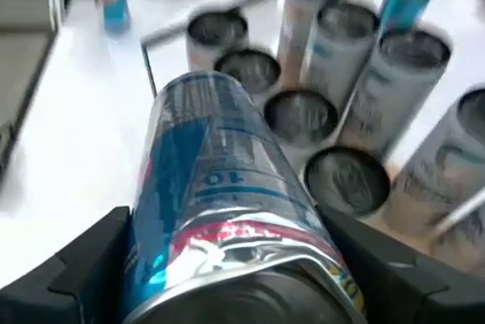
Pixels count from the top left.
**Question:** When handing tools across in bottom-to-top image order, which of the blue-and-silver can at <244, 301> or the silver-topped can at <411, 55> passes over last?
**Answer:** the silver-topped can

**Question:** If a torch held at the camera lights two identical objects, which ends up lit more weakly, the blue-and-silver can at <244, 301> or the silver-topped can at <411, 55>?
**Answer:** the silver-topped can

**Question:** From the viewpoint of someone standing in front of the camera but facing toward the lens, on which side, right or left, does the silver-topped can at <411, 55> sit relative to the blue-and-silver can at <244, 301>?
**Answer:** left

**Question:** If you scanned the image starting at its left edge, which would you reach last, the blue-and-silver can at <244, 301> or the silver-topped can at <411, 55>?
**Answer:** the silver-topped can

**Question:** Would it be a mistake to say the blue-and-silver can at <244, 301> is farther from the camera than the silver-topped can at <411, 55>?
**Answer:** yes

